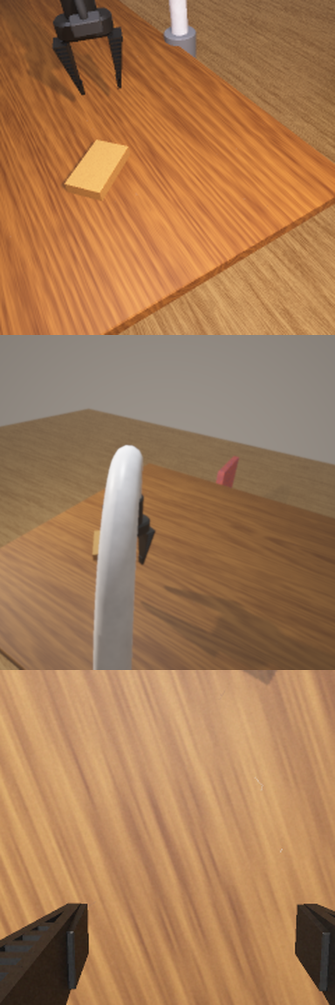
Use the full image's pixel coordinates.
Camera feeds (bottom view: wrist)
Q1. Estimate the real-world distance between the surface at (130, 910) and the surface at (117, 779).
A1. 0.06 metres

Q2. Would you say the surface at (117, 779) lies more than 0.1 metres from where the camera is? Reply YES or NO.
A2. YES

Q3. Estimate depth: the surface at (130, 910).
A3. 0.22 metres

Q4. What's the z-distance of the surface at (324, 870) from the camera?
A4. 0.22 metres

